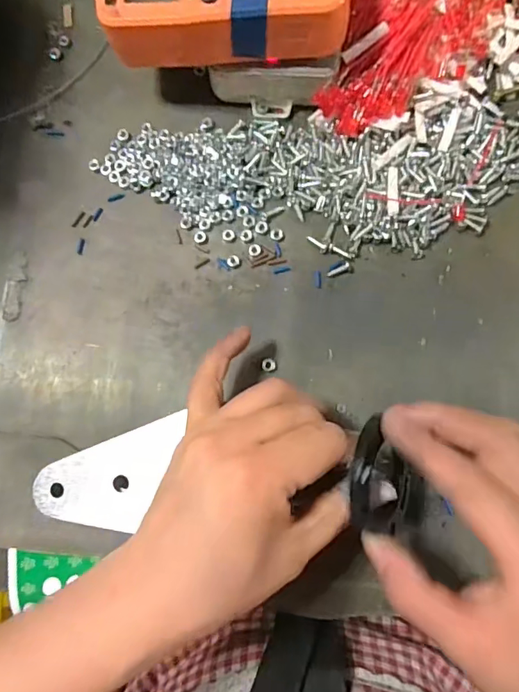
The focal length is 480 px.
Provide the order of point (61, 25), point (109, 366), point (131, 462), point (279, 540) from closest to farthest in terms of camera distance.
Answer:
point (279, 540) < point (131, 462) < point (109, 366) < point (61, 25)

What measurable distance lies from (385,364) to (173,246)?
0.14m

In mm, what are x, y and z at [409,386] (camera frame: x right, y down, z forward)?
(82, 22, 267)

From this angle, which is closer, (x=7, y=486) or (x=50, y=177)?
(x=7, y=486)

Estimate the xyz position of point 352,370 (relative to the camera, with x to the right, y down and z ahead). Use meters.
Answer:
(0.051, 0.014, 0.269)

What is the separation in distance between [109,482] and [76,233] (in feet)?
0.49

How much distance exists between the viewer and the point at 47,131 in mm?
305

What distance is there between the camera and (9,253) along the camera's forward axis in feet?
0.95

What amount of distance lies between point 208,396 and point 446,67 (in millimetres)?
236

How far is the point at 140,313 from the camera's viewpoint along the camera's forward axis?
281mm

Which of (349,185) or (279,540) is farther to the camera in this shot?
(349,185)

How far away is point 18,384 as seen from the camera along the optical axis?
0.27 metres

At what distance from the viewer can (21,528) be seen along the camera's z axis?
0.26m

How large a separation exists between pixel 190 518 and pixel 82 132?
0.25 m

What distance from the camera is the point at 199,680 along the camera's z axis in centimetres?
28.7

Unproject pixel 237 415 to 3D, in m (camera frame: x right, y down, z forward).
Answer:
(-0.010, 0.030, 0.208)

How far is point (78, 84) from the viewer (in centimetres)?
31.4

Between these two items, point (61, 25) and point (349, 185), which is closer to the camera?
point (349, 185)

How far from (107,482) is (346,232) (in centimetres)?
19.1

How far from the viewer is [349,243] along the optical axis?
0.28m

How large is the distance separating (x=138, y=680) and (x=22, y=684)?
168 millimetres

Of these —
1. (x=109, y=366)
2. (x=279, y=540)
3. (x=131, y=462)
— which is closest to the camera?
(x=279, y=540)

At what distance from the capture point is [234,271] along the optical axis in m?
0.28
